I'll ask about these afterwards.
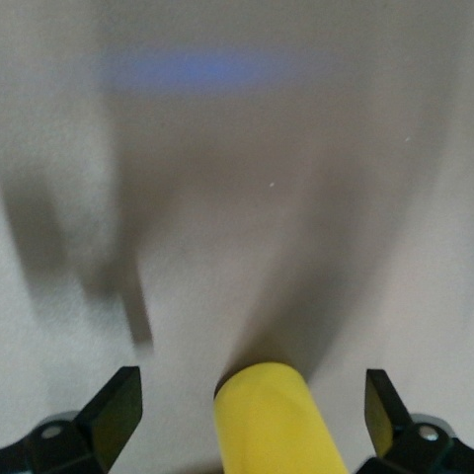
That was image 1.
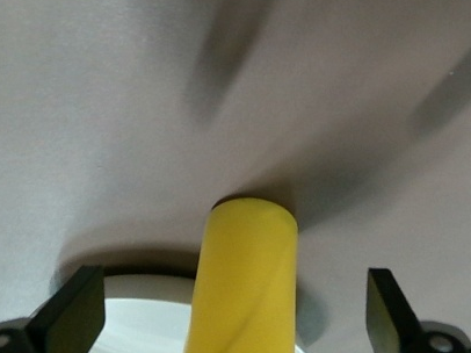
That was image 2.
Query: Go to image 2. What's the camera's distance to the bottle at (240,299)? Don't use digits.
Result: eighteen centimetres
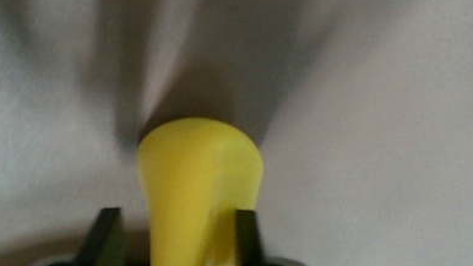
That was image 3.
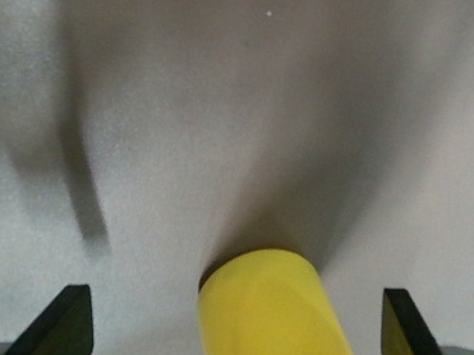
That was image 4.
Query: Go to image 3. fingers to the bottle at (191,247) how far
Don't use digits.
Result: two centimetres
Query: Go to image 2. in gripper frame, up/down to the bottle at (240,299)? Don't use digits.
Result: down by two centimetres
